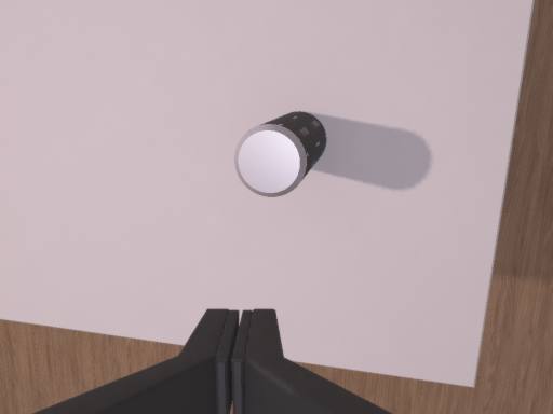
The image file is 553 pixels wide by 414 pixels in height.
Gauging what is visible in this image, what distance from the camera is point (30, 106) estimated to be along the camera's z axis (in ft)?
1.759

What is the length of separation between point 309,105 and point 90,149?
0.238 meters

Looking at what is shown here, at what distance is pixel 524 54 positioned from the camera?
42.8 cm

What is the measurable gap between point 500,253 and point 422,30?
1.011m

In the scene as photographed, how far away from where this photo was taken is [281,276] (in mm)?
526

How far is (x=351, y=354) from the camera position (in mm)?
531

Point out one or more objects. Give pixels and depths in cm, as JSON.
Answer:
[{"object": "can", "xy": [280, 153], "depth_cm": 35.5}]

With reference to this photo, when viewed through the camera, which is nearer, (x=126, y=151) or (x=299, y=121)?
(x=299, y=121)

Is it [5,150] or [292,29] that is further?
[5,150]

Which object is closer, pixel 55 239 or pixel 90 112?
pixel 90 112

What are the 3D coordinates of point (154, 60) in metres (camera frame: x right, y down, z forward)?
(-0.119, -0.143, 0.496)

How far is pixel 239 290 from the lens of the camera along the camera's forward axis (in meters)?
0.540

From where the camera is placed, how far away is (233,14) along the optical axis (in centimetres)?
46.9

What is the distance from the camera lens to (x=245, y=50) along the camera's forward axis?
0.475 metres

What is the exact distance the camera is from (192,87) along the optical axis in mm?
495

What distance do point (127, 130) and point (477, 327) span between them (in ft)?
1.318

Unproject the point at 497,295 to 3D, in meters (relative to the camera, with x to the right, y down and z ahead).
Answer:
(0.581, 0.234, 1.331)

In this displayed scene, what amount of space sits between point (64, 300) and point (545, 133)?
112.1 cm
